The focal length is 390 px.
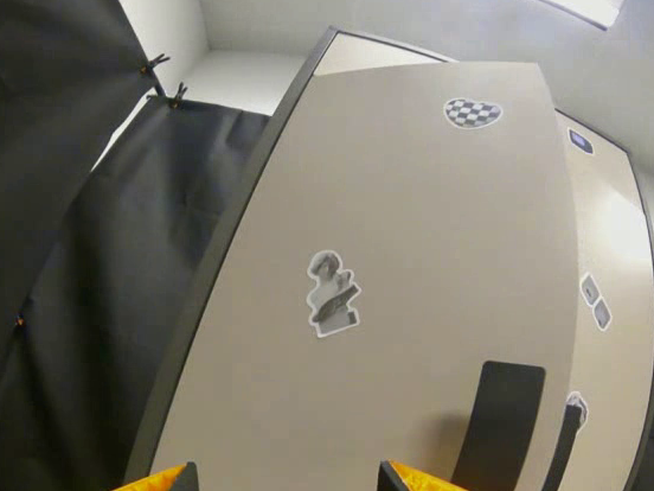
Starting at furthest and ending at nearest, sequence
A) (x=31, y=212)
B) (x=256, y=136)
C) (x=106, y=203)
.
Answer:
1. (x=256, y=136)
2. (x=106, y=203)
3. (x=31, y=212)

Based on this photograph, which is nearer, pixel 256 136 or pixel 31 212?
pixel 31 212

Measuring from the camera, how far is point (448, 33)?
5.789 feet

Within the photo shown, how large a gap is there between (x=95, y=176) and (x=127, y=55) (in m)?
0.436

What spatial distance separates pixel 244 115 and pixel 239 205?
3.209 ft

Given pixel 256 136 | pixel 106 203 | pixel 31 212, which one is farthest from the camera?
pixel 256 136

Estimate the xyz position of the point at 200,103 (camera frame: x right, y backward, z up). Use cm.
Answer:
(-40.5, -113.8, 55.0)

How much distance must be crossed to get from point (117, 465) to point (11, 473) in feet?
0.973

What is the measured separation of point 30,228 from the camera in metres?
0.669

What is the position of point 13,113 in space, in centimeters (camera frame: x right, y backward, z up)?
(-63.5, -54.3, 35.3)

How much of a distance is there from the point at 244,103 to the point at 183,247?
4.564ft

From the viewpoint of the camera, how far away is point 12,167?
1.908 feet

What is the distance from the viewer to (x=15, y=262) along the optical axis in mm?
630

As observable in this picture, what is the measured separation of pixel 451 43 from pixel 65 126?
199.6 cm

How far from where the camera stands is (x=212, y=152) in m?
1.041

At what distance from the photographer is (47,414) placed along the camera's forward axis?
56.9cm

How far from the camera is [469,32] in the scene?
1.706 metres

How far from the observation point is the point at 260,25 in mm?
1982

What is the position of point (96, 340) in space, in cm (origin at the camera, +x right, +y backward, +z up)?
(-50.0, -68.7, -21.8)

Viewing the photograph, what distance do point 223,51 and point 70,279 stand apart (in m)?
2.104

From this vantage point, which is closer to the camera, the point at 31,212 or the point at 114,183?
the point at 31,212

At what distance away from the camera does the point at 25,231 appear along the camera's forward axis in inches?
25.70
